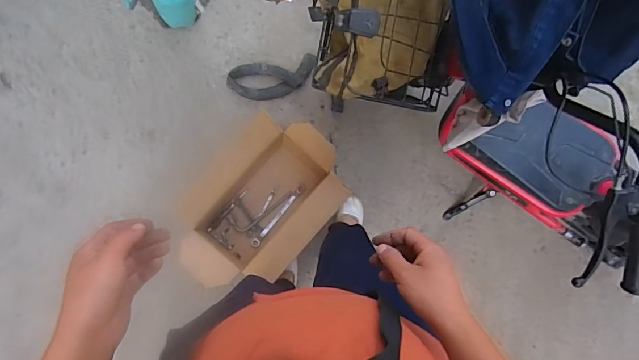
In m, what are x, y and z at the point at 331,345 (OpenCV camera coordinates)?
(0.010, 0.146, 0.358)

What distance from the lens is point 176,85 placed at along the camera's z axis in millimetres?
1371

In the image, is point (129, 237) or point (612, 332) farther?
point (612, 332)

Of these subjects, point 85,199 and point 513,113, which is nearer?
point 513,113

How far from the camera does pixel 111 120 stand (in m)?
1.34

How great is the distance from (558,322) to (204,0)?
5.704 feet

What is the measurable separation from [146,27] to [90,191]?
57.2cm

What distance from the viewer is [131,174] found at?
1.35 m

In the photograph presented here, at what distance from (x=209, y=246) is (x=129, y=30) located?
0.78 metres

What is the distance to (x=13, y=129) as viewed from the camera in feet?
4.28

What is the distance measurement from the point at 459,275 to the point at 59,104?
1.50 m

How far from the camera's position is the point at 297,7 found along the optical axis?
1.41m

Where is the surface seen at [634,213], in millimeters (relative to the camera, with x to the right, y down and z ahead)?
(413, 44, 534)

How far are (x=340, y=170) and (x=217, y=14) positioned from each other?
688 millimetres

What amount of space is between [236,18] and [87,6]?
18.81 inches

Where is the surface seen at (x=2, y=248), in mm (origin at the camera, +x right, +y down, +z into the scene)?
(-995, 215, 1275)

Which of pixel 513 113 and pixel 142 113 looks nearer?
pixel 513 113

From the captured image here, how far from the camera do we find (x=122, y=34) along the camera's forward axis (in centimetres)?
134.6

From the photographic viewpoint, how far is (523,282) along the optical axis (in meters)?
1.51

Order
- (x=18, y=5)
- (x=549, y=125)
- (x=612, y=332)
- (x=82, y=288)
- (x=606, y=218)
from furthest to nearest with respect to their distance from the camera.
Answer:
(x=612, y=332) > (x=18, y=5) > (x=549, y=125) > (x=606, y=218) > (x=82, y=288)

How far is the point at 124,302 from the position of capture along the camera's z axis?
0.39 meters

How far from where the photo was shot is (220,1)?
55.45 inches

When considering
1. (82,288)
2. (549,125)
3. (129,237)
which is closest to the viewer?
(82,288)
